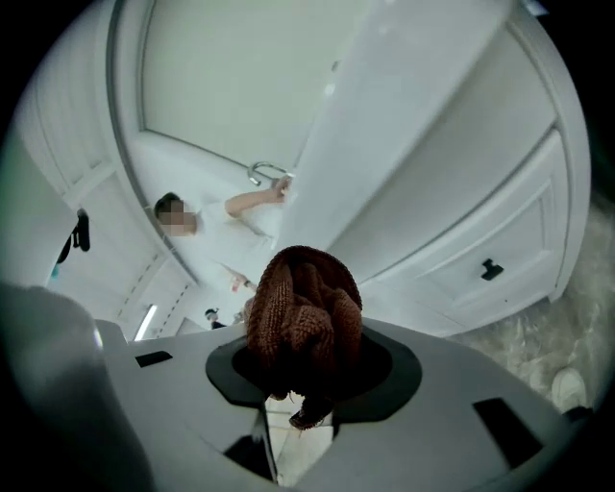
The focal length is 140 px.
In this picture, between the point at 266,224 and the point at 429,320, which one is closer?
the point at 429,320

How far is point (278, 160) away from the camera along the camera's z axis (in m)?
0.73

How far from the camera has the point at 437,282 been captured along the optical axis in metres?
0.16

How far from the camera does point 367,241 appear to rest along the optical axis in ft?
0.48

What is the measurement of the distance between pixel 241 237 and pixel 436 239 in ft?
3.21

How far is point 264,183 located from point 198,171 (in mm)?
441

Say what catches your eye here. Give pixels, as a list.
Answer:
- white cabinet door [461, 232]
- cloth [305, 322]

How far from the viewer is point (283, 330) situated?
6.8 centimetres

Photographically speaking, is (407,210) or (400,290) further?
(400,290)

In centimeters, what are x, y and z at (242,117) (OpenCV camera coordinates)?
(-36.3, -66.9, 57.8)

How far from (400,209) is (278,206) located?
0.73 meters

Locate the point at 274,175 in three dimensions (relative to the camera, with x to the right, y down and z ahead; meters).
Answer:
(-0.225, -0.419, 0.816)

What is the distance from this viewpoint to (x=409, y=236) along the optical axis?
0.419 ft

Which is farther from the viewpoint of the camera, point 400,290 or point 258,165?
point 258,165

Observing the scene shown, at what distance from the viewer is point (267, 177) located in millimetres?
849

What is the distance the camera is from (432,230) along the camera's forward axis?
0.376 ft

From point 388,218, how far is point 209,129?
3.709ft

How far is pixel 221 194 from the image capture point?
31.81 inches
